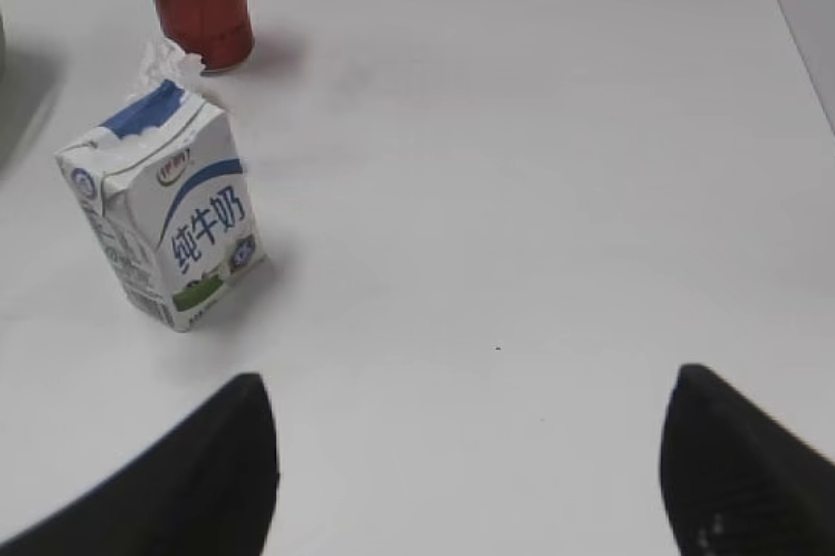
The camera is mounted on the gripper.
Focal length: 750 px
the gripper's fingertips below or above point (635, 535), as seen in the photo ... above
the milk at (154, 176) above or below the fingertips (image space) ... above
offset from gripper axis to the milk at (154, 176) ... 0.138 m to the left, then 0.025 m down
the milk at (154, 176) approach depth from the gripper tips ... 0.226 m
